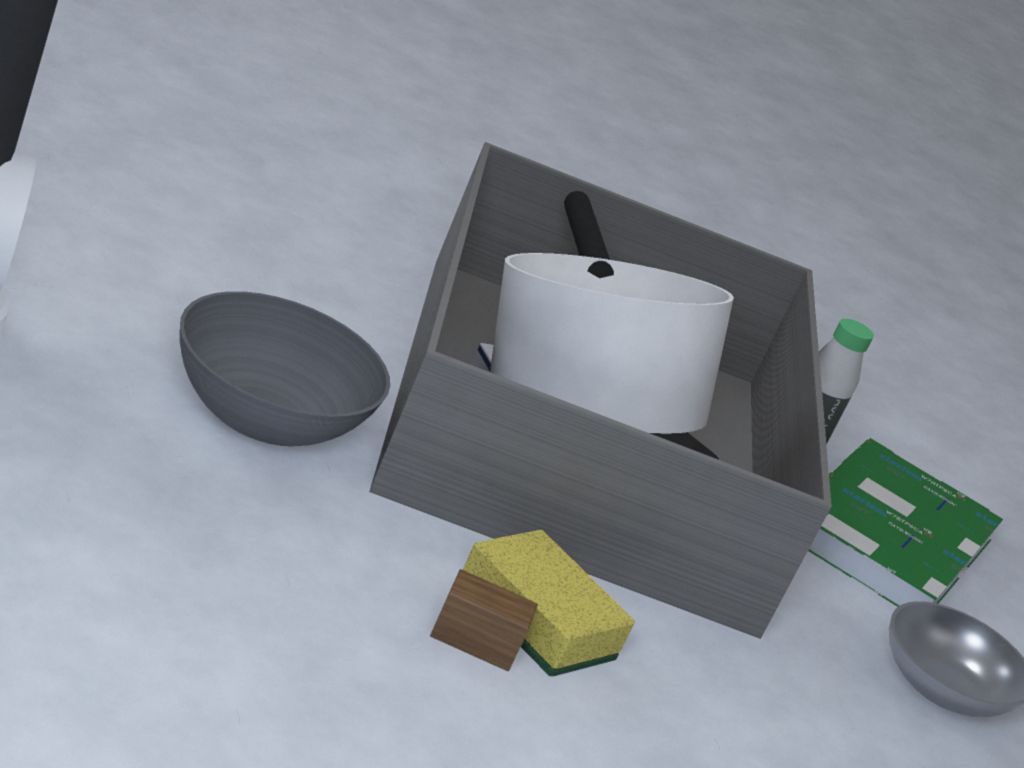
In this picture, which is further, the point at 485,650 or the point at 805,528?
the point at 805,528

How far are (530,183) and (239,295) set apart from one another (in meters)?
0.347

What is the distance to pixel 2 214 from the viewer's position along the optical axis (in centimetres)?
144.5

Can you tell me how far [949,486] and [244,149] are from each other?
0.681m

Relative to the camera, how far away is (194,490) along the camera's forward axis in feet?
4.834

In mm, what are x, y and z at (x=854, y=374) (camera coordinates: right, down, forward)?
(276, -8, 1775)

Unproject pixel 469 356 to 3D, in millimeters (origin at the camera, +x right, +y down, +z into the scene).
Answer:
(-34, -22, 1775)

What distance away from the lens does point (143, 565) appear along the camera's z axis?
1.382 meters

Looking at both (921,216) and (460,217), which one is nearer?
(460,217)

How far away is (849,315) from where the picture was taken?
84.51 inches

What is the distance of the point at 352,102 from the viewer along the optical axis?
7.012 feet

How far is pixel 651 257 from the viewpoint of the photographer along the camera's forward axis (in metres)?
1.882

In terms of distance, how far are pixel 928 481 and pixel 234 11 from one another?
865 millimetres

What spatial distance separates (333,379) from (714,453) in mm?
346

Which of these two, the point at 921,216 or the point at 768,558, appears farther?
the point at 921,216

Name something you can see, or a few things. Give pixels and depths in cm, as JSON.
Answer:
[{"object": "block", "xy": [484, 620], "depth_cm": 141.7}]

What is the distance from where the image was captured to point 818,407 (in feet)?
5.424

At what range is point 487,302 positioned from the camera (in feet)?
6.134
